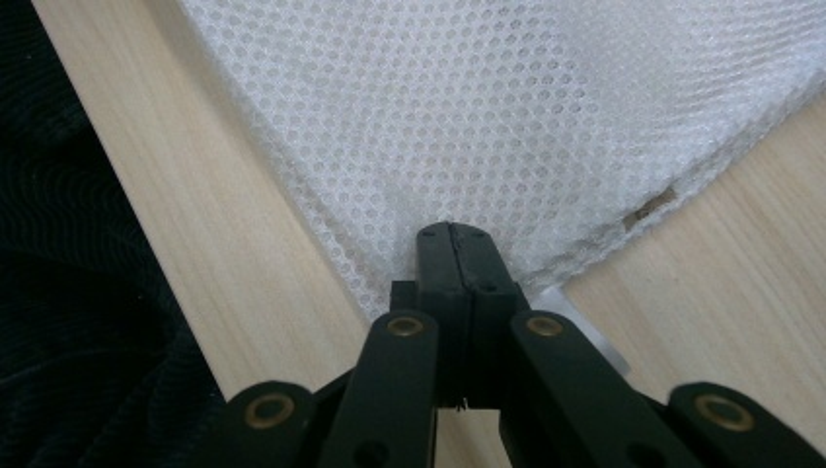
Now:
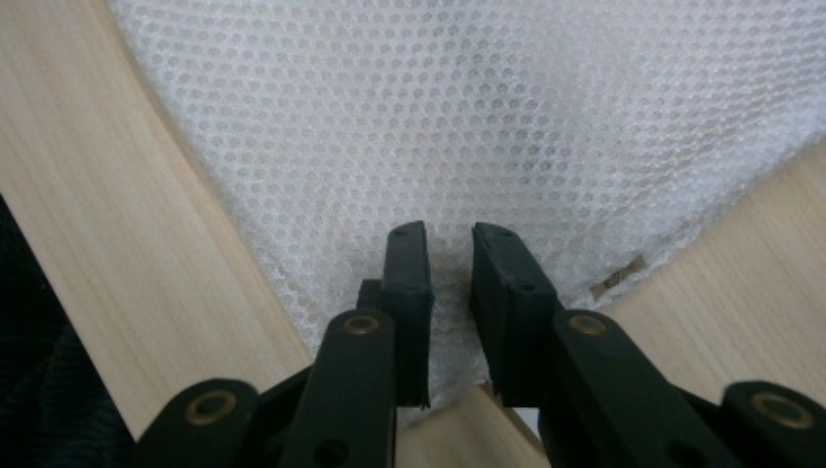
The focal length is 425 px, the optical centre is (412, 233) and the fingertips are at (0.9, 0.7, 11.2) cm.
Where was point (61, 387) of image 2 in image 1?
[168, 401]
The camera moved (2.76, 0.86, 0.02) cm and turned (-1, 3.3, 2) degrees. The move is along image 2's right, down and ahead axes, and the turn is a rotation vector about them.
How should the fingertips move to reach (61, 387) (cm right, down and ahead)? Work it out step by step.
Match in image 1: (168, 401)
Lens distortion: small
Without the rotation = (168, 401) rotated by (1, -3.3, -2) degrees = (142, 407)
Shift in x = 142 − 61 = 81 px
Pixels from centre = 142 − 412 = -270 px
Depth = (focal length × move right − pixels from centre × move ahead) ÷ shift = (425 × 2.76 − (-270) × 0.02) ÷ 81 = (1173 − (-5.4)) ÷ 81 = 1178.4 ÷ 81 = 14.5 cm
Right of the camera = (x − centre x) × depth ÷ focal length = (61 − 412) × 14.5 ÷ 425 = -12.0 cm
Down from the camera = (y − centre y) × depth ÷ focal length = (387 − 233) × 14.5 ÷ 425 = 5.3 cm
From the fingertips = (right, down, depth) − fingertips = (-12.0, 5.3, 14.5) − (0.9, 0.7, 11.2) = (-12.9, 4.6, 3.3) cm
Is that point where the fingertips would close? no
